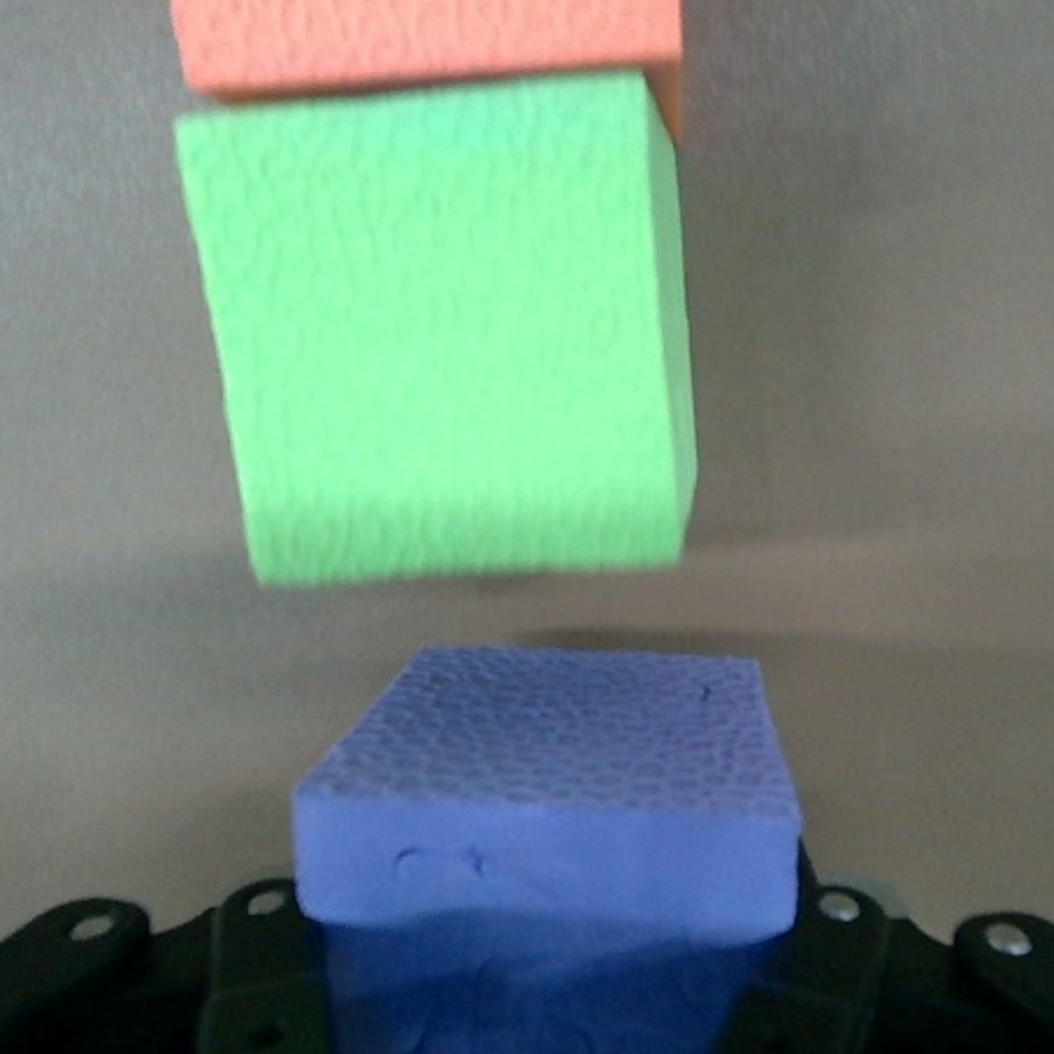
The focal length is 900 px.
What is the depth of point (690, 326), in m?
0.168
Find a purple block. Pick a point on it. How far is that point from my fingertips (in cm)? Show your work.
Where the fingertips would meet: at (579, 847), depth ≈ 16.4 cm
Purple block: at (611, 788), depth ≈ 10.4 cm
Ahead = object depth - fingertip depth = 10.4 - 16.4 = -6.0 cm
Right of the fingertips ≈ 0.7 cm
Down from the fingertips ≈ -3.0 cm
Total distance = sqrt(ahead^2 + right^2 + down^2) = sqrt((-6.0)^2 + 0.7^2 + (-3.0)^2) = 6.7 cm
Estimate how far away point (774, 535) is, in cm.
17.7
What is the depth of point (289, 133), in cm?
11.0
